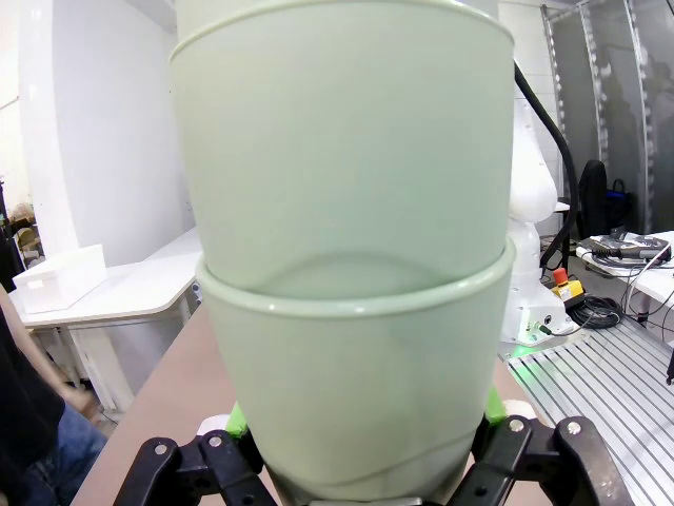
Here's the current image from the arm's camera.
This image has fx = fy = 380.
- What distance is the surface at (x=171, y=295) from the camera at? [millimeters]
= 1070
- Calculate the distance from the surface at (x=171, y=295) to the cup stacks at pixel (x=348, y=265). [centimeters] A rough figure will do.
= 113
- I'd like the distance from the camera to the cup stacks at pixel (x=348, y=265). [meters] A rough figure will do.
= 0.07
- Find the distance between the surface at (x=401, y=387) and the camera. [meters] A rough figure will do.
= 0.07
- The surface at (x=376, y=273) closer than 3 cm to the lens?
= no
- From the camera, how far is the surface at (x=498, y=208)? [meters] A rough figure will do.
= 0.08
